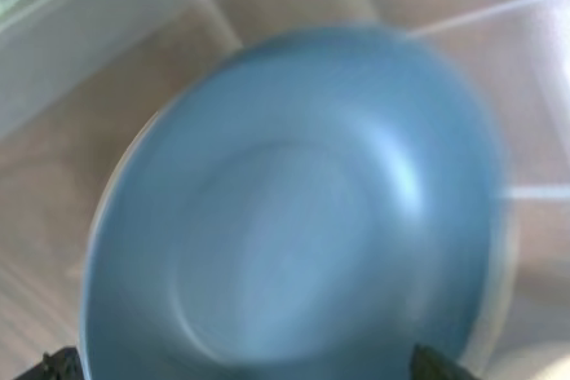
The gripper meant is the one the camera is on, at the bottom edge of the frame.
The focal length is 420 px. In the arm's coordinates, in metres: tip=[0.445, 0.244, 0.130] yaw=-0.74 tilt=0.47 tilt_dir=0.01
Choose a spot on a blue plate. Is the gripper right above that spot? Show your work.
Blue plate: at (299, 226)
Where the gripper would land: (160, 270)
Error right in the image ≈ 0.070 m
Error up in the image ≈ 0.017 m
Image right, in the arm's axes = (cos(yaw), sin(yaw)) = (cos(-0.74), sin(-0.74)) = (0.738, -0.674)
Image up, in the arm's axes = (-sin(yaw), cos(yaw)) = (0.674, 0.738)
Move = error right · image right + error up · image up = 0.070 · (0.738, -0.674) + 0.017 · (0.674, 0.738) = (0.063, -0.035) m
New position = tip + move = (0.445, 0.244) + (0.063, -0.035) = (0.508, 0.209) m
Distance to move = √(0.063² + (-0.035)²) = 0.072 m
Lined up (within 0.02 m)? 0.072 ≥ 0.02, so no
